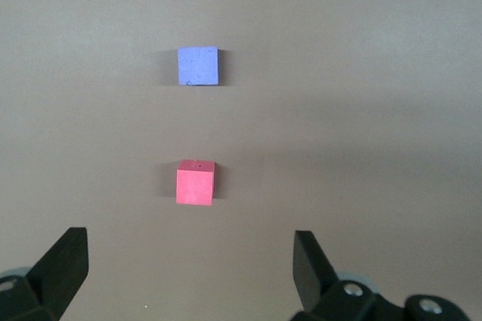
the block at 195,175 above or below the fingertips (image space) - above
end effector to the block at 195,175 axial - 16.2 inches
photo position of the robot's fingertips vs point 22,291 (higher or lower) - higher
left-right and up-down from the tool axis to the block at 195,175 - 0.8 inches left and 2.7 inches down
